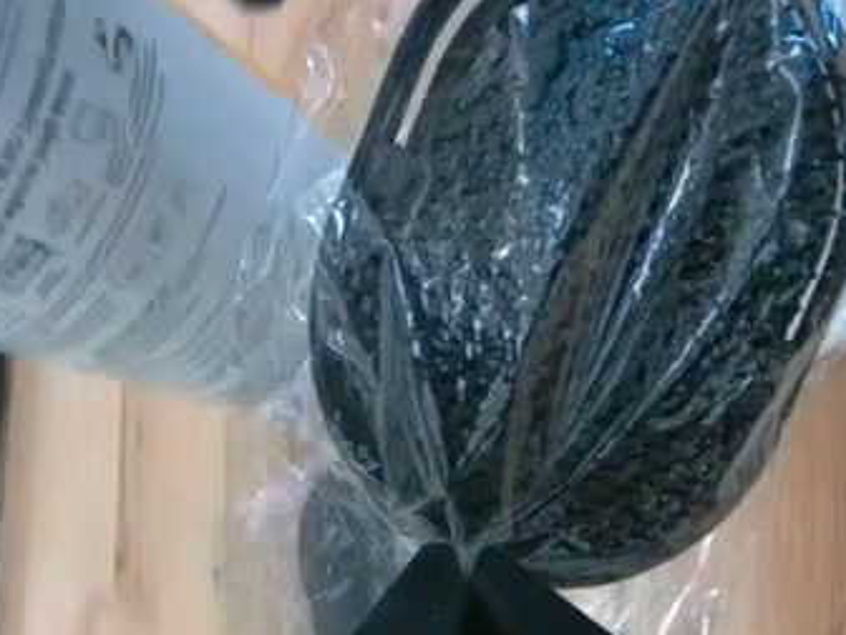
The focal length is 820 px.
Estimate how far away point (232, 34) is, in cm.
38.6
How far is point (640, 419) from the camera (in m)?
0.110
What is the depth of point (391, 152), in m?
0.112
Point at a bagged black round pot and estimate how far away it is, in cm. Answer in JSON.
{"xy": [592, 238], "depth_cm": 10.7}
